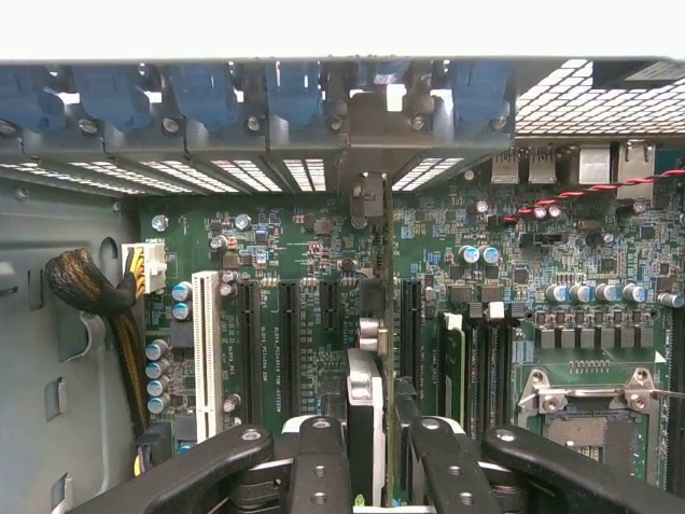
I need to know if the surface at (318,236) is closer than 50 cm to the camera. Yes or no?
yes
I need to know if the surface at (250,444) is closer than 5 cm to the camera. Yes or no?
no
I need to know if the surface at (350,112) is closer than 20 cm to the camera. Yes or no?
yes
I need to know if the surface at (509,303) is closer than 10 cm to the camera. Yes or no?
no
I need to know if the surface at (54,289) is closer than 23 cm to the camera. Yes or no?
yes
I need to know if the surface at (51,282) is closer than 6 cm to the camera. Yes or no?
no
